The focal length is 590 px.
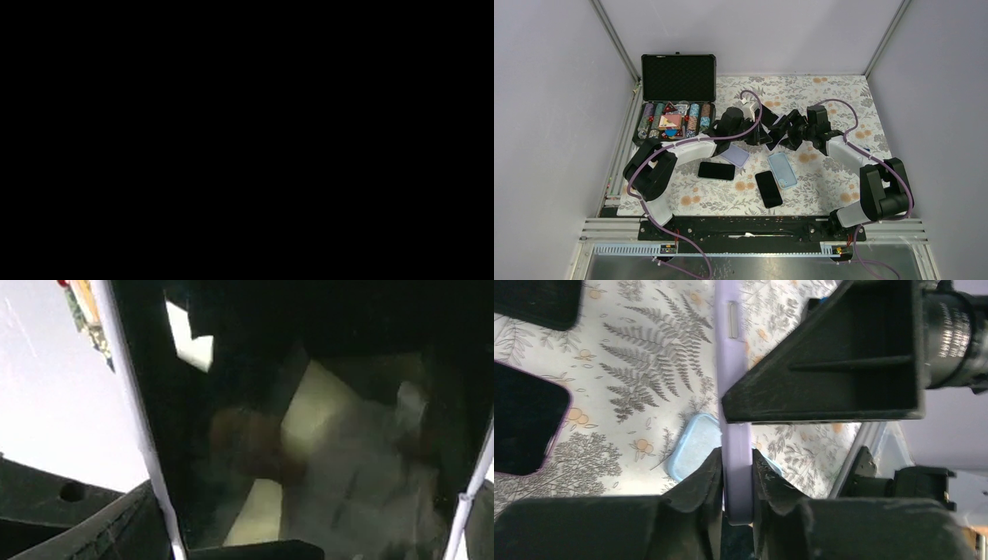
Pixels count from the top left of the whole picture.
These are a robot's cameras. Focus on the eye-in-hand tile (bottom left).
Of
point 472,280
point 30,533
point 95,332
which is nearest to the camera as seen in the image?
point 472,280

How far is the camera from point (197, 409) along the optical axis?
11.3 cm

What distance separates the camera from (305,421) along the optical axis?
114mm

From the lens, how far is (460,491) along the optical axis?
0.123 metres

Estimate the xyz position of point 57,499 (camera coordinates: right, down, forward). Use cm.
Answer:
(-6.0, 2.5, 19.5)

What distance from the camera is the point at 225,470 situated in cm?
12.6

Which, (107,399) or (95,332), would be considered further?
(107,399)

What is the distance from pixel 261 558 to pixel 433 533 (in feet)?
0.143

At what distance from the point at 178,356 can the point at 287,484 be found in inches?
1.59

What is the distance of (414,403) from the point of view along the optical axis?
0.352 ft

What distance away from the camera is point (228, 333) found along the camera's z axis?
0.329 feet

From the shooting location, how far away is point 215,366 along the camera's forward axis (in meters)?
0.106

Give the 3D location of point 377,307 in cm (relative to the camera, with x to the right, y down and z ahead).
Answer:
(2.1, -1.8, 9.4)

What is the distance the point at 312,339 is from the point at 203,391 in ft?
0.077

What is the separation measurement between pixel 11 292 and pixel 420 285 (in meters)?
0.759

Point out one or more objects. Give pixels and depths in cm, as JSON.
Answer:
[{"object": "black-screened phone", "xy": [324, 327], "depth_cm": 9.8}]

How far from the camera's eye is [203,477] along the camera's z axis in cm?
12.8

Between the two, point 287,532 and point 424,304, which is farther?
point 287,532
